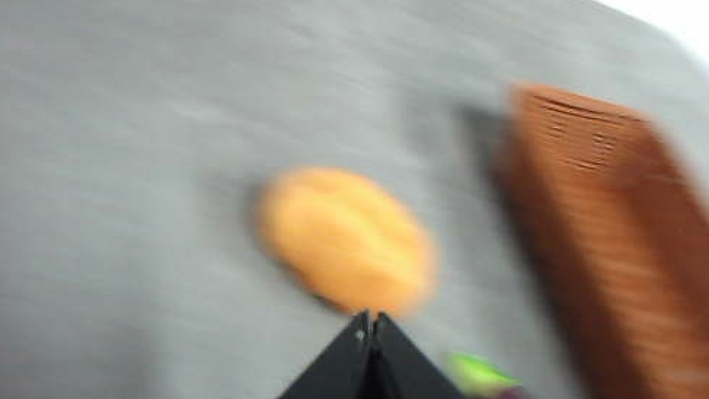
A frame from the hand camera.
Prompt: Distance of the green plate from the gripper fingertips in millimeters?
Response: This image doesn't seem to have a green plate in it.

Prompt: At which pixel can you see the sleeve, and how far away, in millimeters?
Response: I can't spot any sleeve.

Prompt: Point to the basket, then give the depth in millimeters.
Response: (636, 274), 514 millimeters

